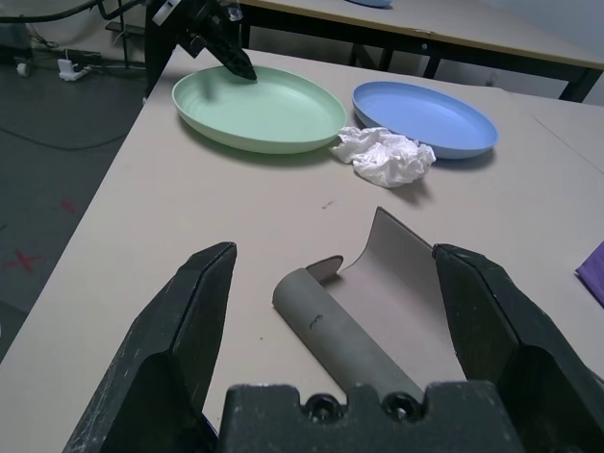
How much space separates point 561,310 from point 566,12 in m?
2.032

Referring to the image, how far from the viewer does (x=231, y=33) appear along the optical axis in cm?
44.3

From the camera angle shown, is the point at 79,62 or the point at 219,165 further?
the point at 79,62

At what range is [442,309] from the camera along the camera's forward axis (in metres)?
0.241

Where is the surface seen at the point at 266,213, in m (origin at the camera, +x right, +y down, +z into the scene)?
(-0.028, -0.011, 0.305)

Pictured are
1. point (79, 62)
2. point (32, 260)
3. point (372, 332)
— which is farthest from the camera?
point (79, 62)

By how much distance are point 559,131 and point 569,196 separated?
0.776 ft

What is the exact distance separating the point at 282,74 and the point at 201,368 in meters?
0.478

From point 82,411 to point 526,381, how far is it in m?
0.181

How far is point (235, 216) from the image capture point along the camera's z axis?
0.294 metres

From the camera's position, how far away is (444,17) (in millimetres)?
1300

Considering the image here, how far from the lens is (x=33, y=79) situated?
1.935 metres

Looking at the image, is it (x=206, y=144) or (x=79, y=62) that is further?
(x=79, y=62)

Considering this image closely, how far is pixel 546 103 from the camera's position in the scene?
732mm

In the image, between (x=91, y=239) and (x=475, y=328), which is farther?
(x=91, y=239)

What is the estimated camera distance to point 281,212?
310 mm

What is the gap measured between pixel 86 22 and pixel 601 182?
2416 mm

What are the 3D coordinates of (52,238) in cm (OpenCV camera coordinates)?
(-79.0, 3.7, 117.1)

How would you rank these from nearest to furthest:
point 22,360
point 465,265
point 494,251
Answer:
point 465,265
point 22,360
point 494,251

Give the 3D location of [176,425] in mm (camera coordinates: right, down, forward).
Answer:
(-27, 43, 81)

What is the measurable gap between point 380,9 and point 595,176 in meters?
0.937

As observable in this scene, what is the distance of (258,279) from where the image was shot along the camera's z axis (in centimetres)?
25.1

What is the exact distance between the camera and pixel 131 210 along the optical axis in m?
0.276
